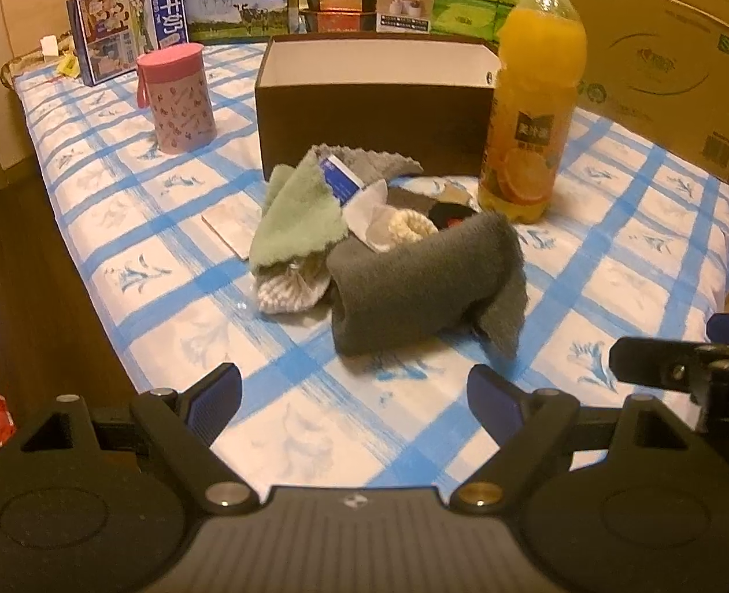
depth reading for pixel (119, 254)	39.0 centimetres.
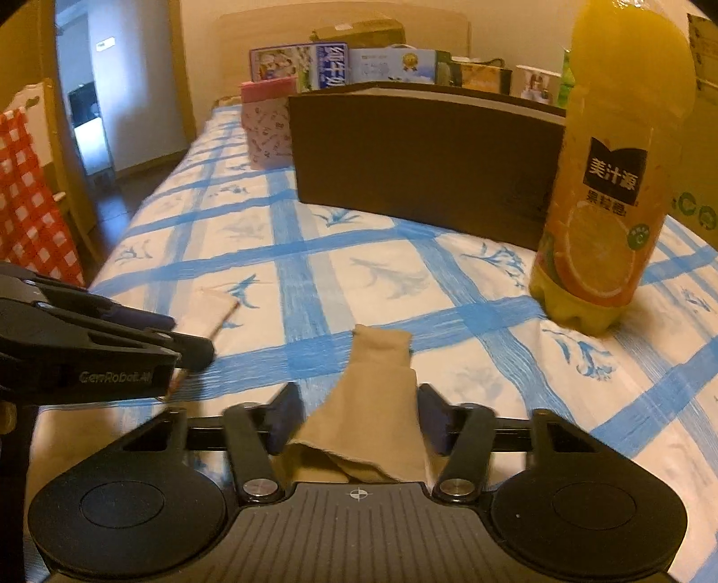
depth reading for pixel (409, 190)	28.9 centimetres.
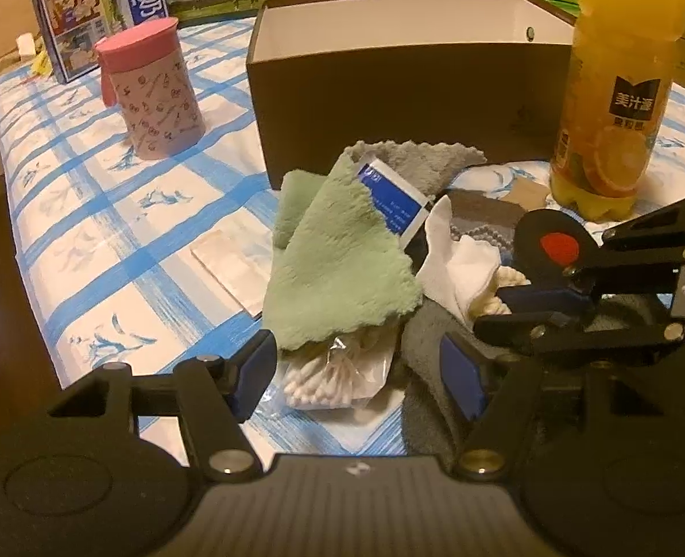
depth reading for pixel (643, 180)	33.8 centimetres.
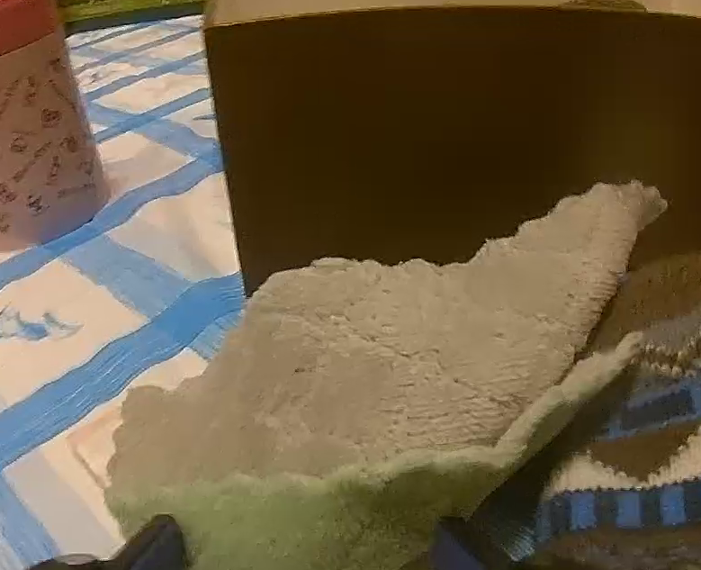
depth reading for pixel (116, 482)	18.2 centimetres.
